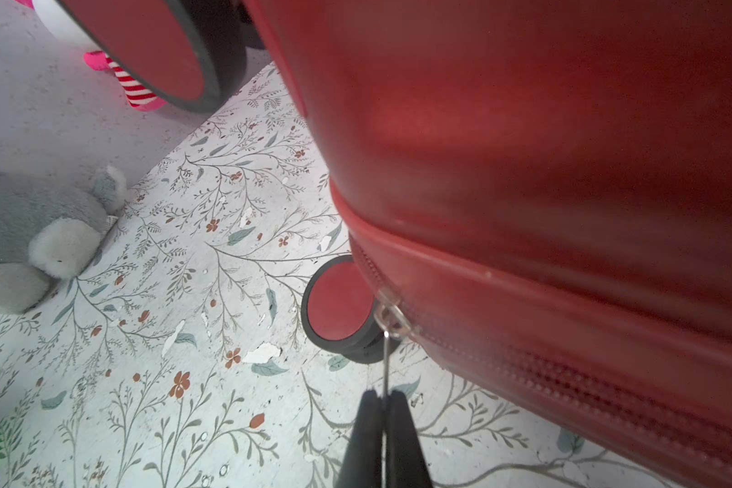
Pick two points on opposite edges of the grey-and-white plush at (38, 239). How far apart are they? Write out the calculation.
Physical size ~ 13.2 cm
Edge pixels: (35, 177), (41, 298)
Size in pixels = sqrt((41 - 35)**2 + (298 - 177)**2) = 121 px
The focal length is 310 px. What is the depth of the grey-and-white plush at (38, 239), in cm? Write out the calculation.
Distance from the camera = focal length * physical size / size in pixels = 310 * 13.2 / 121 = 33.8 cm
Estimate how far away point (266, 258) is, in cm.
29.3
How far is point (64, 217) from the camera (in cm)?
35.6
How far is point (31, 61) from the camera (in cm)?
41.9
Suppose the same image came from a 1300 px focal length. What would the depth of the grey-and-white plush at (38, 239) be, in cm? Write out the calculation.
Distance from the camera = focal length * physical size / size in pixels = 1300 * 13.2 / 121 = 141.8 cm
